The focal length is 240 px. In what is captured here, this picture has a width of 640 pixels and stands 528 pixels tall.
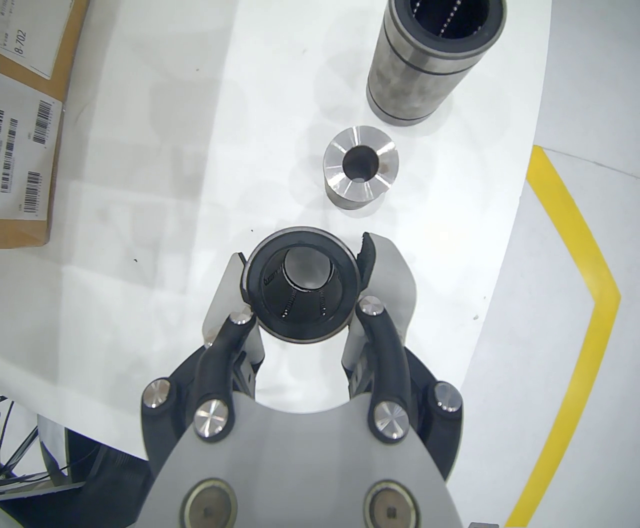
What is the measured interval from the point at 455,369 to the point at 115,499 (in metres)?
0.76

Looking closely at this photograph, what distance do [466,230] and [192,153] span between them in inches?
8.18

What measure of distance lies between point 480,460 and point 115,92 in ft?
4.19

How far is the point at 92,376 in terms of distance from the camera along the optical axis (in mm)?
207

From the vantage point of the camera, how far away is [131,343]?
0.651 ft

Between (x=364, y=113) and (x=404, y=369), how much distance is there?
0.533 feet

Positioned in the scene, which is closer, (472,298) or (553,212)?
(472,298)

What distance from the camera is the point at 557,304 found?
2.297 ft

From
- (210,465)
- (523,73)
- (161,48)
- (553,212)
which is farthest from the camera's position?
(553,212)

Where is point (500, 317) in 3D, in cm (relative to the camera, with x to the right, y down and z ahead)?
(61.0, 20.1, 72.4)

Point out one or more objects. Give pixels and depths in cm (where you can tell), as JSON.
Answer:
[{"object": "taller grey cylinder", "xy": [426, 70], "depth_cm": 10.3}, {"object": "small shiny bushing", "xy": [360, 167], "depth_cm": 12.3}, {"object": "black-rimmed hollow metal bearing", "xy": [302, 295]}]

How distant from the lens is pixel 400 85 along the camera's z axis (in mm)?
121

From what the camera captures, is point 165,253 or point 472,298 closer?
point 472,298

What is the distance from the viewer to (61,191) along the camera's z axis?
19.2 cm

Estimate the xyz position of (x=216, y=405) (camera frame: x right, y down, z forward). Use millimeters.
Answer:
(-24, 39, 60)

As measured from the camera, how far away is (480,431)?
752 mm

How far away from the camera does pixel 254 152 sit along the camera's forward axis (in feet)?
0.57

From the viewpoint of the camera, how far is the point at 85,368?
207 millimetres
